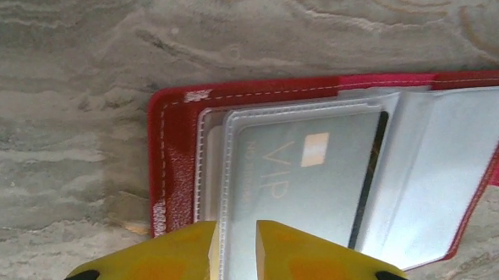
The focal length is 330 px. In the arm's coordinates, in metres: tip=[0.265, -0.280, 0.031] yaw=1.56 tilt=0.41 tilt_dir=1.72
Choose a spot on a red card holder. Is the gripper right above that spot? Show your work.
Red card holder: pixel (174, 109)
Going straight down, the gripper lands at: (223, 216)
Error right in the picture ≈ -0.011 m
Error up in the picture ≈ 0.036 m
Picture right, in the arm's axes = (cos(yaw), sin(yaw)) = (cos(1.56), sin(1.56)) = (0.011, 1.000)
Picture up, in the arm's axes = (-sin(yaw), cos(yaw)) = (-1.000, 0.011)
Move = error right × picture right + error up × picture up = -0.011 × (0.011, 1.000) + 0.036 × (-1.000, 0.011) = (-0.036, -0.011) m
New position = tip + move = (0.265, -0.280) + (-0.036, -0.011) = (0.229, -0.291) m
Distance to move = √((-0.036)² + (-0.011)²) = 0.038 m
Lined up (within 0.02 m)? 0.038 ≥ 0.02, so no
